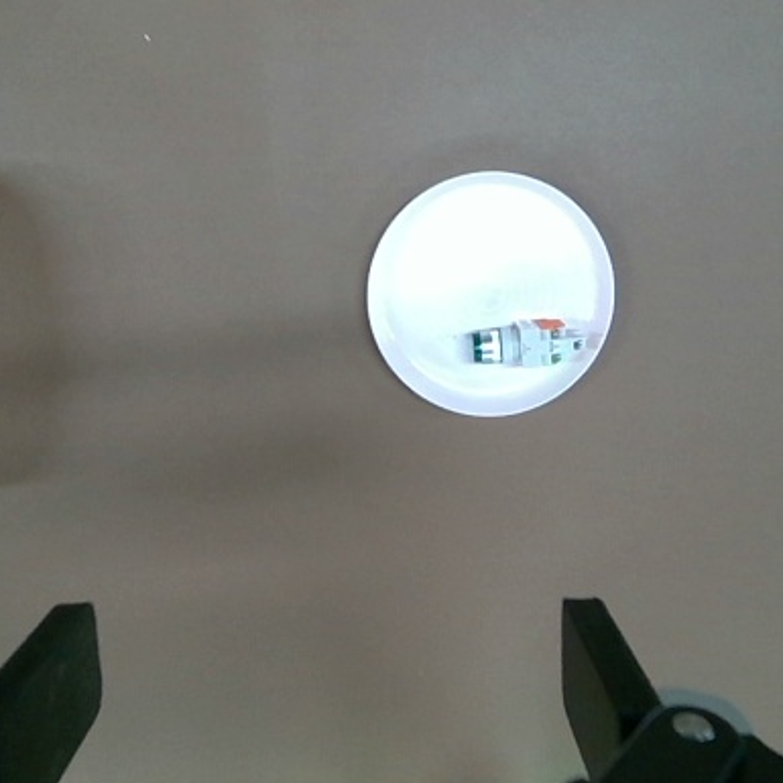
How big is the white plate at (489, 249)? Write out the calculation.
Real span ≈ 18.5 cm
Edge pixels: (369, 294), (613, 294)
Span in the image = 613 − 369 = 244 px
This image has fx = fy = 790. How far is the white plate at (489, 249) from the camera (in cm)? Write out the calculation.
Distance from the camera = focal length × real span ÷ span in the image = 790 × 18.5 ÷ 244 = 59.9 cm
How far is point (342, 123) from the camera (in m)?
0.592
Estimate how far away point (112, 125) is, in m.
0.598
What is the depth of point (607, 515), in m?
0.633
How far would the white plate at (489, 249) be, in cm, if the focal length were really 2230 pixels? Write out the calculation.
Distance from the camera = focal length × real span ÷ span in the image = 2230 × 18.5 ÷ 244 = 169.1 cm
